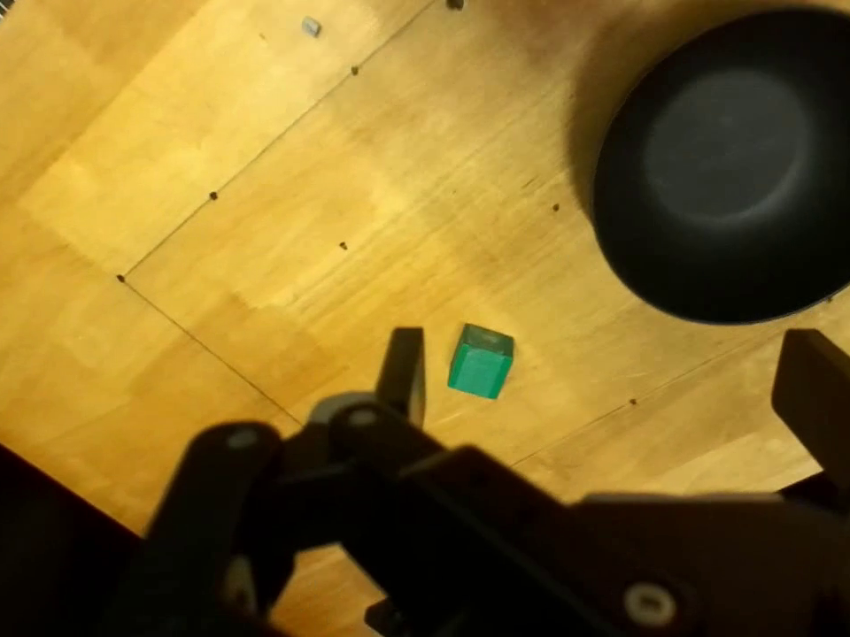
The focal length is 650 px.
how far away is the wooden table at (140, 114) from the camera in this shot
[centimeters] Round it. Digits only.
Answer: 40
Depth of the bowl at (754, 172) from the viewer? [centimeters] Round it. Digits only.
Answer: 40
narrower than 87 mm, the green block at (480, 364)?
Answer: Yes
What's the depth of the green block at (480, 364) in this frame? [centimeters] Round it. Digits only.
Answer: 45
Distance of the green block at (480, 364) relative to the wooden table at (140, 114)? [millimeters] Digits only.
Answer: 267
